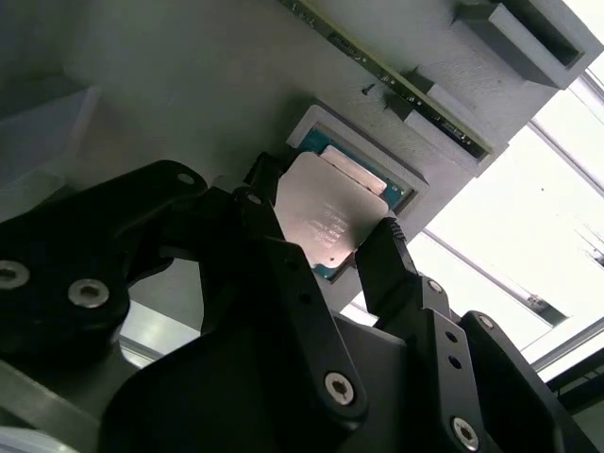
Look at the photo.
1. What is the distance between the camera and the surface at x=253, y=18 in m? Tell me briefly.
0.127 meters.
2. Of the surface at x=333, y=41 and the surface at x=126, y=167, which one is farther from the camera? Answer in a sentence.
The surface at x=126, y=167 is deeper.
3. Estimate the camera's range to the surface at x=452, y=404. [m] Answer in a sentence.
It's 0.073 meters away.
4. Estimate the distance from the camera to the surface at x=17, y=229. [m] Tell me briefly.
Looks like 0.068 meters.
